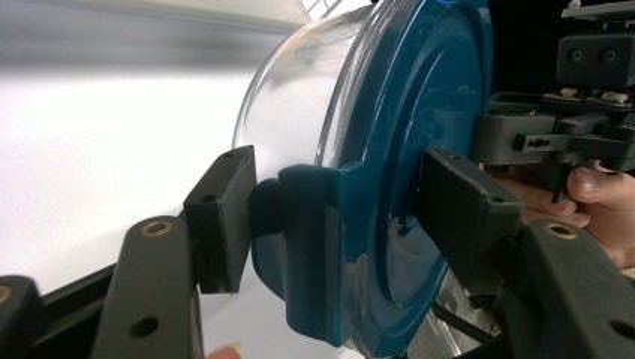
less depth (pixel (84, 144) vs pixel (505, 231)): Pixel (505, 231)
Euclidean pixel (580, 111)–pixel (512, 156): 7.7 cm
pixel (580, 111) depth: 19.8 cm
camera range to pixel (445, 32): 11.2 cm
pixel (134, 132) camera distance: 19.4 cm
estimated depth of pixel (512, 156): 16.4 cm
estimated 3D distance, pixel (381, 286) to pixel (134, 132): 16.9 cm
distance between pixel (84, 144) and pixel (505, 231): 19.8 cm
